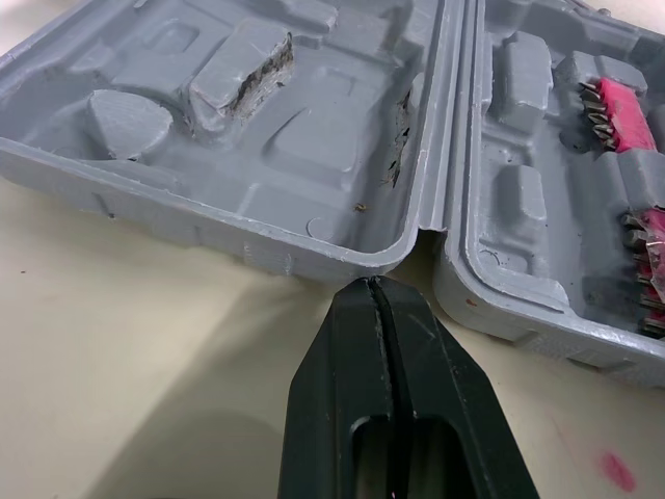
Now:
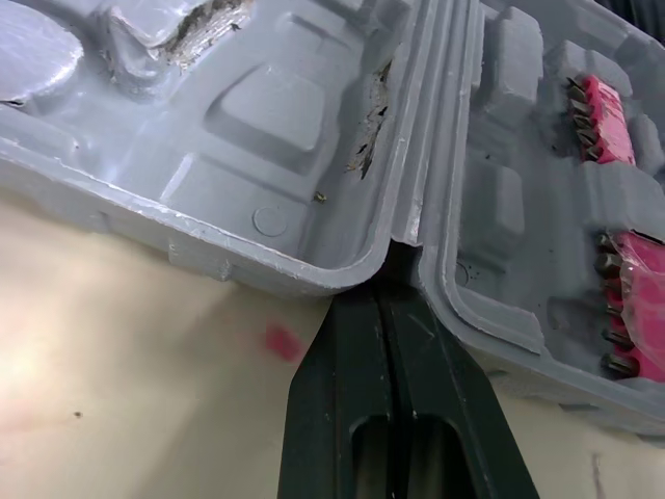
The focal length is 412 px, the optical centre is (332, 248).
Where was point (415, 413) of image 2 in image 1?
on the gripper
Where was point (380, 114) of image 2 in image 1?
moved
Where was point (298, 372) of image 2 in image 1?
on the gripper
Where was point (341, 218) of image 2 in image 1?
moved
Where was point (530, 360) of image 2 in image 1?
moved
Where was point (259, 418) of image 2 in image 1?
out of view
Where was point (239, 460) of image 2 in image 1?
out of view
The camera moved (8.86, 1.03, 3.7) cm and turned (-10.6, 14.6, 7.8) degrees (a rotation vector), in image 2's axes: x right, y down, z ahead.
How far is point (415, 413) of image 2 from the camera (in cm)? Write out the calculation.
In image 1: it moves with the camera, so can't triangulate
Estimated depth ≈ 5.7 cm
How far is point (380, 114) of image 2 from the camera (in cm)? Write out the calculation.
In image 1: it moved, so can't triangulate
Estimated depth ≈ 11.7 cm
